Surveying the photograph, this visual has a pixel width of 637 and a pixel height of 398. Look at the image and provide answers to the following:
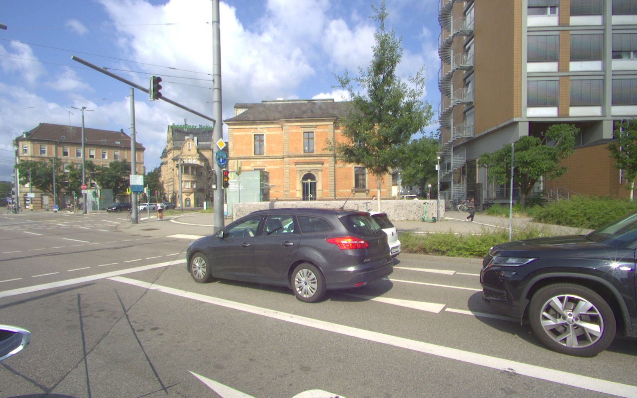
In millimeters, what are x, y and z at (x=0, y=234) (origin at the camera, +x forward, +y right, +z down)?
(17117, -16713, 1496)

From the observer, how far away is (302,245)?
5.24m

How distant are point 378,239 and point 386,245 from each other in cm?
51

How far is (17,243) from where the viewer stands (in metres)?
13.7

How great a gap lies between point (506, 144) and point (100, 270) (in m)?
27.7

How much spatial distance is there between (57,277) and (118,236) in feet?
36.2

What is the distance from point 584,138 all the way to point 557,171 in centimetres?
1006

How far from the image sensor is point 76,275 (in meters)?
7.31

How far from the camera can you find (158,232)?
1878 centimetres

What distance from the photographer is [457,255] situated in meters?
9.25

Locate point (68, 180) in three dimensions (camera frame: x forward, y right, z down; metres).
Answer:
(78.05, -60.06, -5.64)

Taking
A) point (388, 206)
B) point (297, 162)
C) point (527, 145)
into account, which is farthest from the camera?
point (297, 162)

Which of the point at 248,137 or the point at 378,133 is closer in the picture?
the point at 378,133

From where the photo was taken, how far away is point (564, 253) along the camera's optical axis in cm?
338

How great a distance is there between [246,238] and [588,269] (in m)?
4.81

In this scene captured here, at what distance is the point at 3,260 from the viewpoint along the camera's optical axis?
9358mm

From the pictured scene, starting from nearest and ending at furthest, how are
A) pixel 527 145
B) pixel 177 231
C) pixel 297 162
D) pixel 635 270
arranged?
1. pixel 635 270
2. pixel 177 231
3. pixel 527 145
4. pixel 297 162

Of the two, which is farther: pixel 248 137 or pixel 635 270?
pixel 248 137

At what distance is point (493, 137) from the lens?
31.3m

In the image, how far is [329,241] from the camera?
510 cm

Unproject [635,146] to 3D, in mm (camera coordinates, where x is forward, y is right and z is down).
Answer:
(15663, 15226, -2734)

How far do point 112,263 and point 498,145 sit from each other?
31.8 metres

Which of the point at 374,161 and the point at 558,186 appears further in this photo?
the point at 558,186
